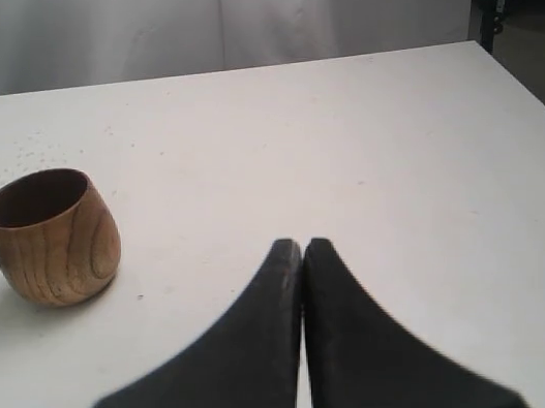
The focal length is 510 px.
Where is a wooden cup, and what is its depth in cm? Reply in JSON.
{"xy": [56, 237], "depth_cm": 33.1}
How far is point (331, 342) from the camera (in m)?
0.074
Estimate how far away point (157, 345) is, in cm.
32.5
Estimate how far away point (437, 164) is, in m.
0.467
